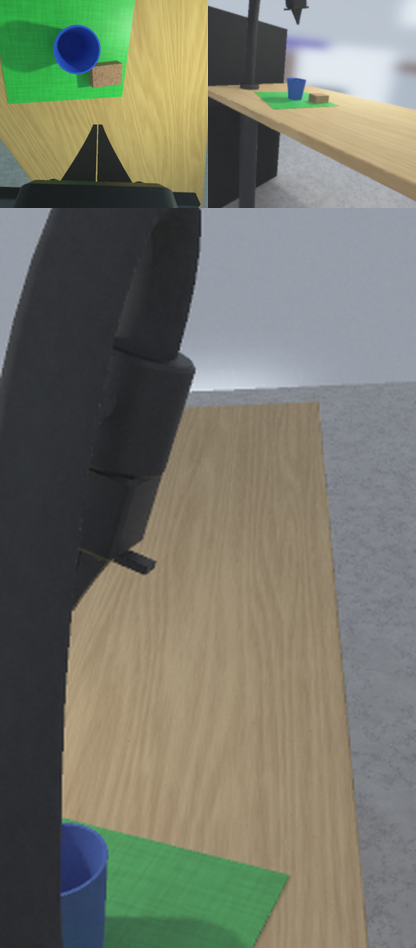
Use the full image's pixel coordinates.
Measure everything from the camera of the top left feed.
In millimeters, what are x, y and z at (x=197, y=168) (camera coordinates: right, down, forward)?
(400, 277, 757)

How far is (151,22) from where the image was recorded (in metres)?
0.41

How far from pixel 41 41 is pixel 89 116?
217mm

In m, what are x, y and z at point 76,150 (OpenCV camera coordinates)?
(-0.080, 0.135, 0.496)

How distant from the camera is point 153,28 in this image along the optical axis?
419 mm

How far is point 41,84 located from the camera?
381mm

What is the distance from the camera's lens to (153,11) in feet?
1.32

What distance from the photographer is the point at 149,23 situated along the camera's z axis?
0.41m

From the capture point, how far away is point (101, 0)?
0.35 m

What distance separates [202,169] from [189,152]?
0.528 feet

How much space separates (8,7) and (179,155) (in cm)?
69.6

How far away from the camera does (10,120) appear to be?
0.39 meters

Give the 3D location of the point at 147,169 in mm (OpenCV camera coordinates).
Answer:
(159, 240, 643)

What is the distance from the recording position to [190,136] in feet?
2.11

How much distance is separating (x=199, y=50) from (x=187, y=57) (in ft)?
0.13

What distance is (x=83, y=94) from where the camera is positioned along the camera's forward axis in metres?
0.43
